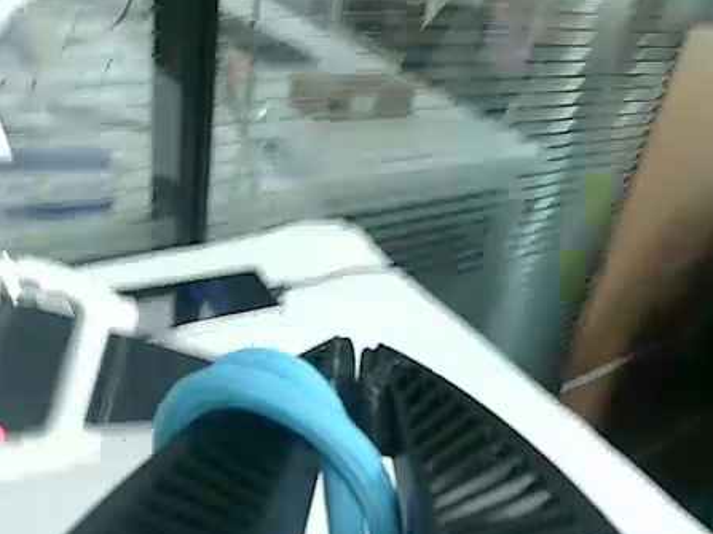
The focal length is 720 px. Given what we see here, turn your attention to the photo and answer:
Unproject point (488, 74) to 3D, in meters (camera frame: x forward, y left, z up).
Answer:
(0.889, -0.166, 0.242)

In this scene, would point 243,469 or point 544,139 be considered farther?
point 544,139

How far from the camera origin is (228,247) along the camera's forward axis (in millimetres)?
776

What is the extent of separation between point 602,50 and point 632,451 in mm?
891

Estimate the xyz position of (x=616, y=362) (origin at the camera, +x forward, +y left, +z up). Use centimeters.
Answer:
(140.8, -51.7, -19.0)

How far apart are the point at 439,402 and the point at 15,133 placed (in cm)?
64.5

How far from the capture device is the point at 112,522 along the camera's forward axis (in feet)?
0.298

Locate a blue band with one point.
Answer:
(289, 416)

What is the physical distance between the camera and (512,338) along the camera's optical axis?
121.9cm

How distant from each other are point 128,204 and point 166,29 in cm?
18.6

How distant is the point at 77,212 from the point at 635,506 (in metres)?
0.573

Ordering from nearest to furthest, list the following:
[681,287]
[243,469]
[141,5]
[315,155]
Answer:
[243,469] < [141,5] < [315,155] < [681,287]

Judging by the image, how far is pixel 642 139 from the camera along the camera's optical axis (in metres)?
1.105

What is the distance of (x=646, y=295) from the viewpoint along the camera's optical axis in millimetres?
1339

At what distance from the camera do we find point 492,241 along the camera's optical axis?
106.9 cm

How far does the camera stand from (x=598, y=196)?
113.2 cm

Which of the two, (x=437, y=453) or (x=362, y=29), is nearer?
(x=437, y=453)

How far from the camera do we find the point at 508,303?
1.169 m
